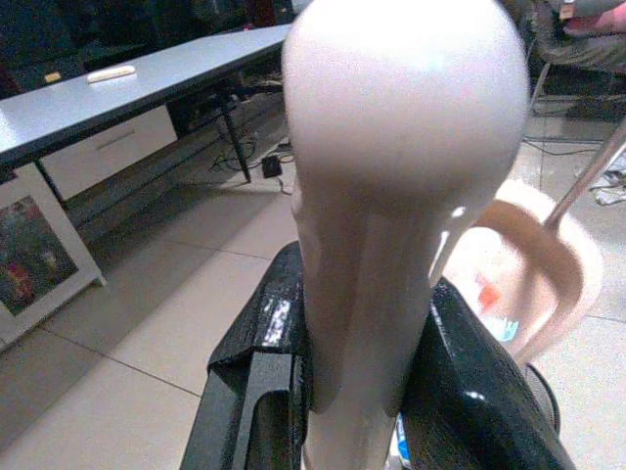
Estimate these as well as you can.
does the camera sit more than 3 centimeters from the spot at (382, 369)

Yes

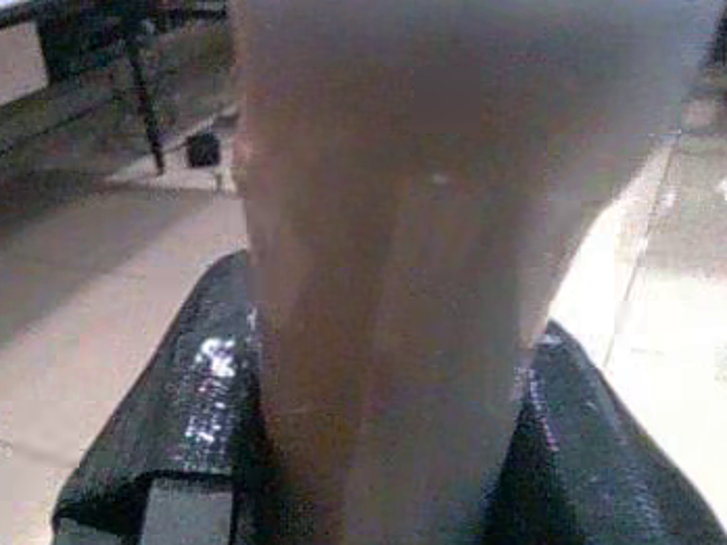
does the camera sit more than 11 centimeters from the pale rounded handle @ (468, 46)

No

